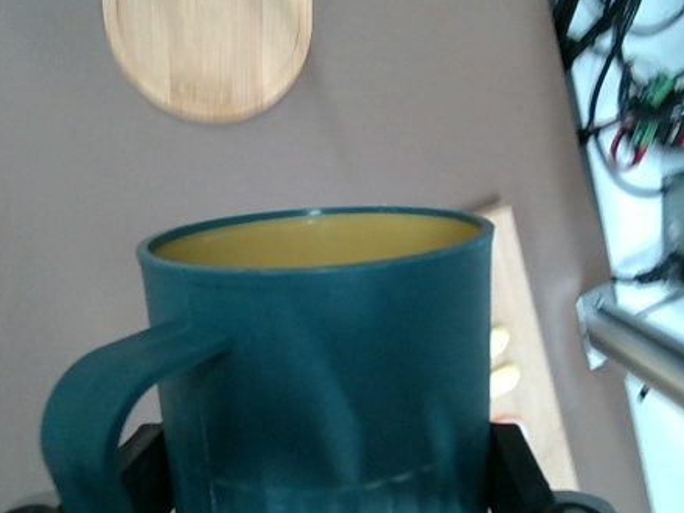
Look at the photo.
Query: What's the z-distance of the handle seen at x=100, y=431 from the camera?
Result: 3.6 inches.
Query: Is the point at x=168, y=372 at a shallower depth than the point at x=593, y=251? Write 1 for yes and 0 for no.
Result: 1
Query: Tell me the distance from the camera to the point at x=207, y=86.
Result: 16.3 inches.
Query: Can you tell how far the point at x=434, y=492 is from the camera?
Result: 4.7 inches.
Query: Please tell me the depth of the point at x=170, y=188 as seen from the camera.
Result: 17.3 inches.
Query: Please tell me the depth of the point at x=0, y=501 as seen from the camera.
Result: 18.7 inches.
